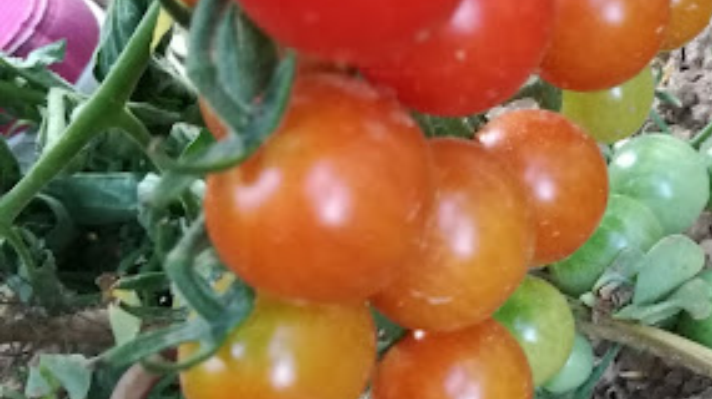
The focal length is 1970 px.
What distance separates the yellow-orange ripening tomato @ <326, 195> from the camera? A rough figure will do. Say it as you would aloud.
=> two hundred twenty-nine millimetres
Measured side to side, is the yellow-orange ripening tomato @ <326, 195> larger than 10 millimetres? Reply YES or NO.
=> YES
